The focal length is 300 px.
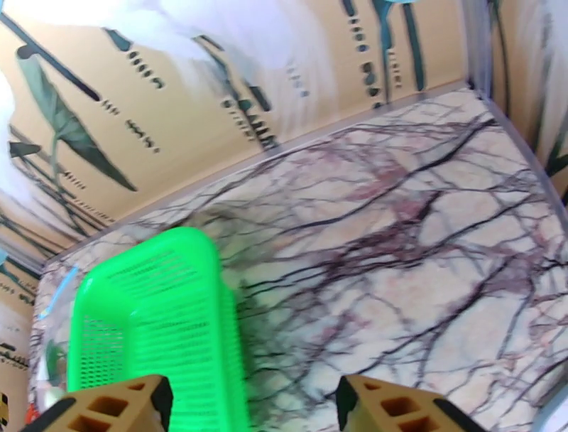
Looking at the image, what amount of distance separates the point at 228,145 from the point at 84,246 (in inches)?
16.76

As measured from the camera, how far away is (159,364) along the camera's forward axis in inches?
14.39

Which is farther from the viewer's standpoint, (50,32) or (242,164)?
(242,164)

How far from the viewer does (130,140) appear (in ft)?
1.46

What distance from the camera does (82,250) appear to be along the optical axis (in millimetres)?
595

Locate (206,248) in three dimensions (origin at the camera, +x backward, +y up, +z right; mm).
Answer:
(-316, -29, -62)

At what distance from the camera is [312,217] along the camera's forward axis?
0.37m

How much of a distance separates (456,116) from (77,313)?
59.5 centimetres

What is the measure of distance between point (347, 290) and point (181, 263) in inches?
7.83

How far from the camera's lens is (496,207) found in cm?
26.6

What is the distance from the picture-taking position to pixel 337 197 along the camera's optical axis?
14.39 inches

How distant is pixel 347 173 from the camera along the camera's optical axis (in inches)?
14.81

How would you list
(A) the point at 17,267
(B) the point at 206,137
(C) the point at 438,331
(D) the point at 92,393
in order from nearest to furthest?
(D) the point at 92,393 < (C) the point at 438,331 < (B) the point at 206,137 < (A) the point at 17,267

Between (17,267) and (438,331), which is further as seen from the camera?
(17,267)

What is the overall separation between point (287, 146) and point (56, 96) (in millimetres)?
384

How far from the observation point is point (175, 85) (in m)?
0.38

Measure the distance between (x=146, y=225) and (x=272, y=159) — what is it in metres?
0.26

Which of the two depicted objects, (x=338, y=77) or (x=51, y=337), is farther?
(x=51, y=337)

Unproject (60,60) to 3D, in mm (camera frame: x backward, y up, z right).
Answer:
(-298, 231, -295)

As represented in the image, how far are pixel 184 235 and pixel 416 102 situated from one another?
1.216ft

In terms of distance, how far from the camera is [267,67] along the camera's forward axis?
369 millimetres

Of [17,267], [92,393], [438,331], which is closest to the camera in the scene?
[92,393]

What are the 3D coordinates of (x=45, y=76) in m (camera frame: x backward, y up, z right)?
(-0.312, 0.219, -0.334)
